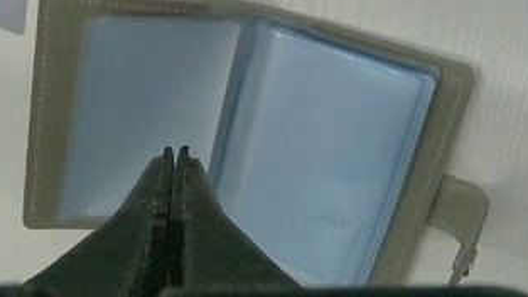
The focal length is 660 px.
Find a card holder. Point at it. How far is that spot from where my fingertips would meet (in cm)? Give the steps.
Where the fingertips would meet: pixel (176, 172), depth ~ 14.9 cm
Card holder: pixel (321, 127), depth ~ 24.3 cm
Forward = object depth - fingertip depth = 24.3 - 14.9 = 9.4 cm
Right of the fingertips ~ 4.9 cm
Down from the fingertips ~ -0.4 cm
Total distance = sqrt(forward**2 + right**2 + down**2) = sqrt(9.4**2 + 4.9**2 + (-0.4)**2) = 10.6 cm
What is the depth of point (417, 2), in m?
0.224
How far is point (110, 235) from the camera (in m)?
0.098
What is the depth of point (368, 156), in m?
0.237
